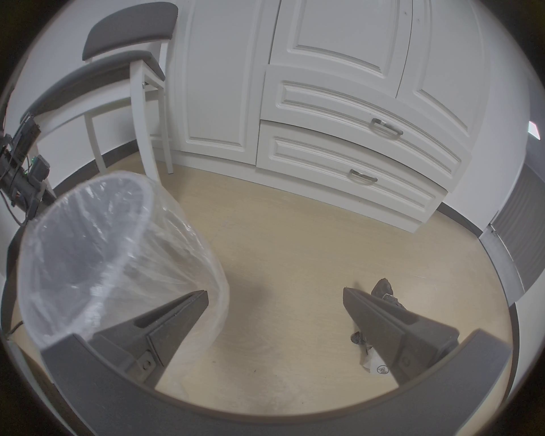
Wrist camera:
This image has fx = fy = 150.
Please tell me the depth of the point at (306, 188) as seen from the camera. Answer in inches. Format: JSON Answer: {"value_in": 22.7}
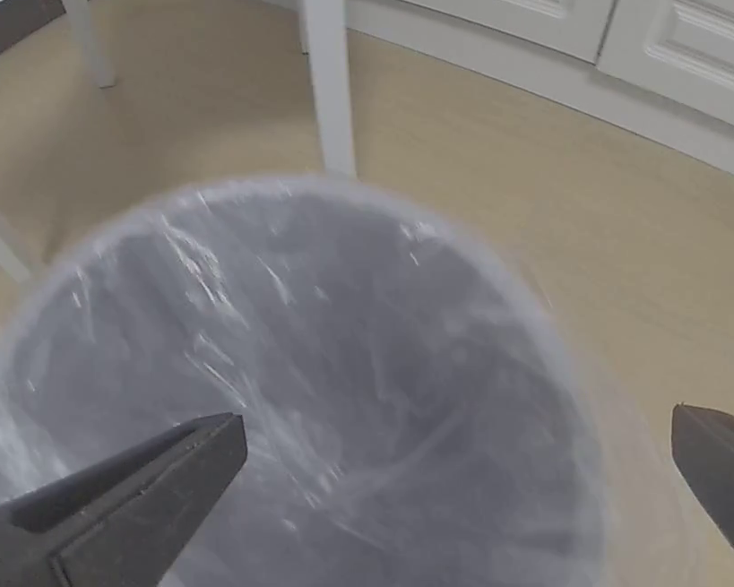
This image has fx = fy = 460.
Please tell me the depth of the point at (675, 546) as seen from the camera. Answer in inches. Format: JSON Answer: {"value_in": 12.3}
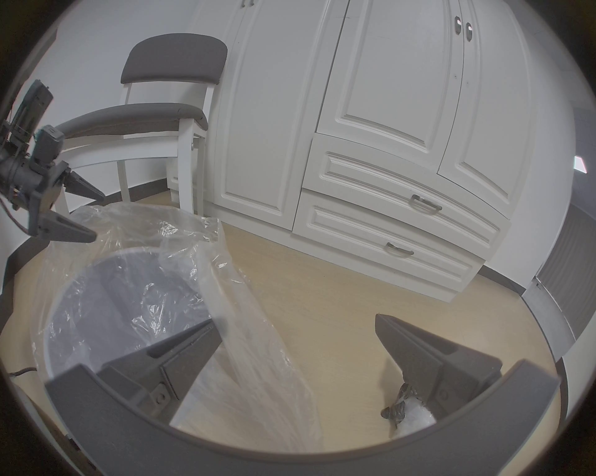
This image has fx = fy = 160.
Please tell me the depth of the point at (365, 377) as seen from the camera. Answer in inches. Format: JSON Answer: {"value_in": 11.2}
